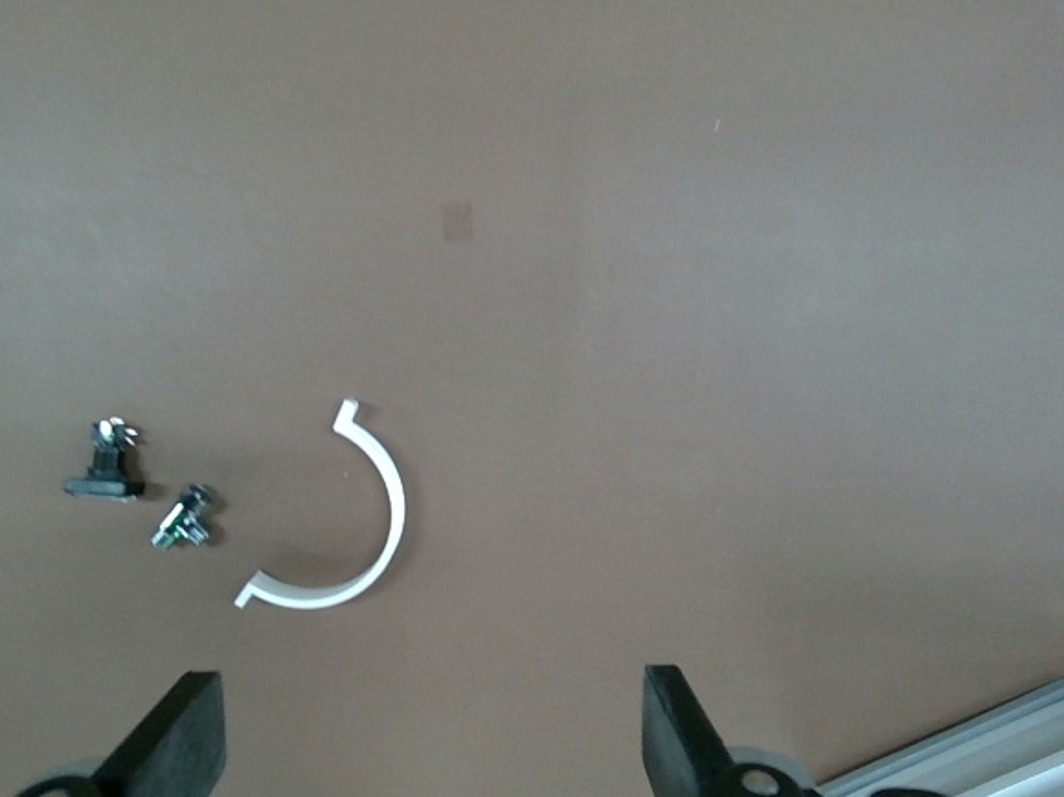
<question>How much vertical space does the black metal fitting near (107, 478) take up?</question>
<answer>26 millimeters</answer>
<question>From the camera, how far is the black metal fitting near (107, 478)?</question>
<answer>573 millimeters</answer>
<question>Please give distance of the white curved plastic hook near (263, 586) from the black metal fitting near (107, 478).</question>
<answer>153 millimeters</answer>
